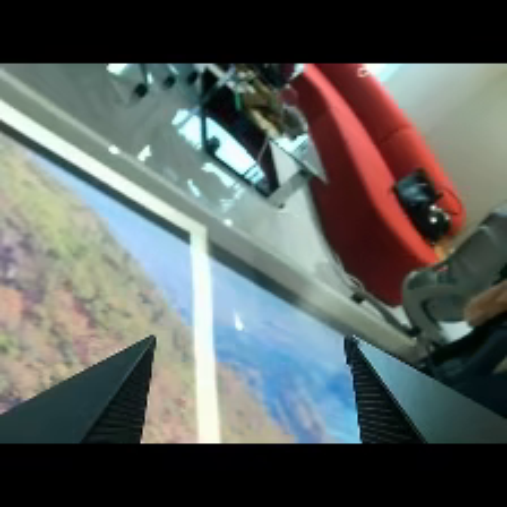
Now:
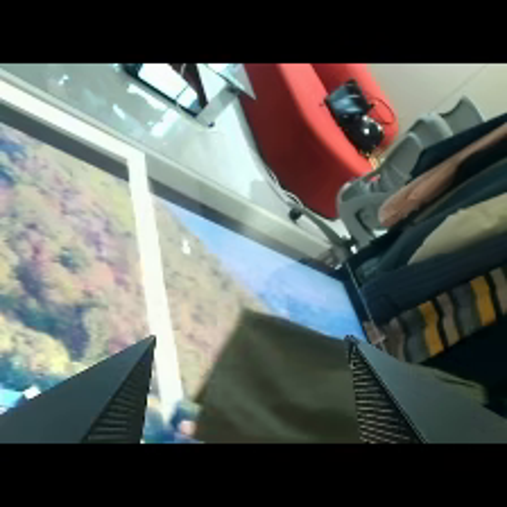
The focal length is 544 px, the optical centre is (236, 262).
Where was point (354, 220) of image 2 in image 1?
[419, 309]
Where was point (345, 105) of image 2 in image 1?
[412, 193]
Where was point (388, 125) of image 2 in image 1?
[456, 215]
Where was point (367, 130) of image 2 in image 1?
[435, 219]
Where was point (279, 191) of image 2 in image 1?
[342, 274]
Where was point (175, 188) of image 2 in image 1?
[272, 278]
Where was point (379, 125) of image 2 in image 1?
[446, 215]
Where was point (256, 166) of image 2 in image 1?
[322, 248]
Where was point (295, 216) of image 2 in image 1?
[358, 300]
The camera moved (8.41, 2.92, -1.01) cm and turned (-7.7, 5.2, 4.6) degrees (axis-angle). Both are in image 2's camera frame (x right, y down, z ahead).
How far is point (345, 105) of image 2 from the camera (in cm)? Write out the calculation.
Same point in image 1: (412, 193)
Lens distortion: small
Without the rotation = (412, 193) rotated by (7.7, -5.2, -4.6) degrees = (354, 108)
Shift in x = 354 - 345 = 9 px, too small to triangulate
Depth by eye ≈ 486.6 cm
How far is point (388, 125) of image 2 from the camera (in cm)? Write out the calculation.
Same point in image 1: (456, 215)
Lens distortion: small
Without the rotation = (456, 215) rotated by (7.7, -5.2, -4.6) degrees = (397, 127)
Shift in x = 397 - 388 = 9 px, too small to triangulate
Depth by eye ≈ 502.6 cm
